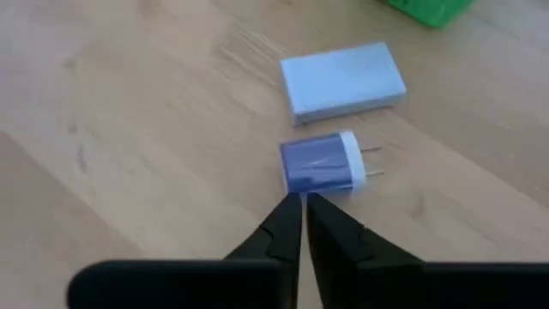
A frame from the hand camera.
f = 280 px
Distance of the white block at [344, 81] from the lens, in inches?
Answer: 5.8 in
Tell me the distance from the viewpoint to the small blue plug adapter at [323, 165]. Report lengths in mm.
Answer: 120 mm
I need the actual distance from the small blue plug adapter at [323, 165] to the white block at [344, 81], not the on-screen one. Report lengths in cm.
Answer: 5.3 cm
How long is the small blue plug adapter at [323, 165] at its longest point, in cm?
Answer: 3.5 cm
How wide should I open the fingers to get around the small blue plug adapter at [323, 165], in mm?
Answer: 25 mm
